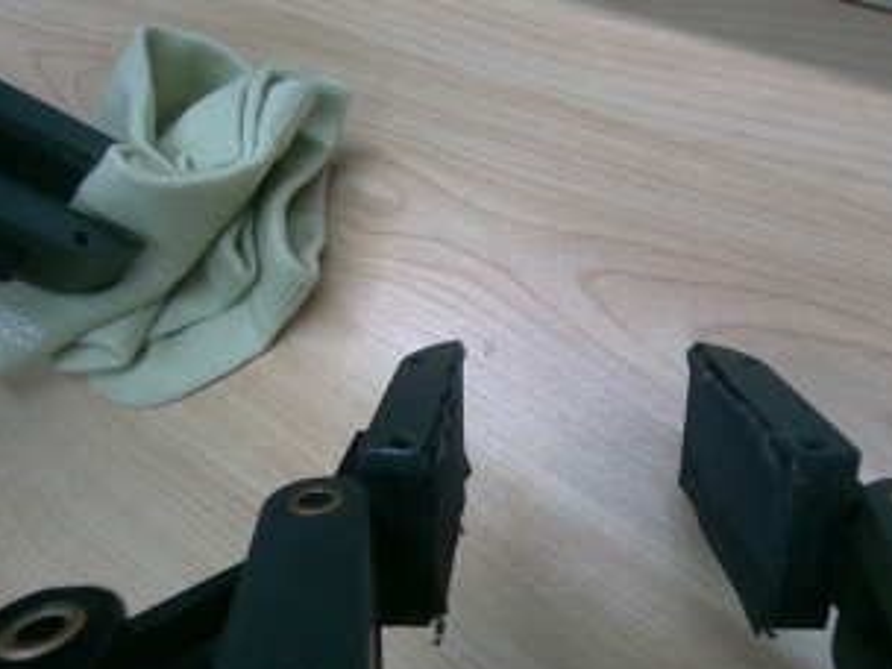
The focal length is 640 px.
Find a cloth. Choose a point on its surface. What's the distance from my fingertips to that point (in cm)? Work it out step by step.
Where the fingertips would meet: at (571, 388), depth ≈ 11.2 cm
Cloth: at (209, 183), depth ≈ 13.7 cm
Ahead = object depth - fingertip depth = 13.7 - 11.2 = 2.5 cm
Right of the fingertips ≈ -7.6 cm
Down from the fingertips ≈ -4.3 cm
Distance = sqrt(ahead^2 + right^2 + down^2) = sqrt(2.5^2 + (-7.6)^2 + (-4.3)^2) = 9.1 cm
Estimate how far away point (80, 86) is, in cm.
21.5
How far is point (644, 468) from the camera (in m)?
0.125
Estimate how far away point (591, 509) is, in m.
0.124
